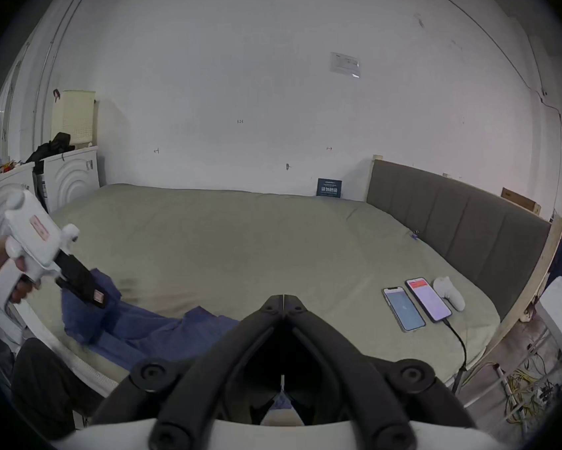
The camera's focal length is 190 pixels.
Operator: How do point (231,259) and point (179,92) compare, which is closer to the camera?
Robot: Of point (231,259) and point (179,92), the shallower in depth is point (231,259).
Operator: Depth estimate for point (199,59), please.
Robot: The range from the camera to point (199,59) is 0.861 metres.
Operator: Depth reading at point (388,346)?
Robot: The depth at point (388,346) is 0.284 metres.
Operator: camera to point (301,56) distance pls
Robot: The distance between the lens and point (301,56) is 0.903 metres.
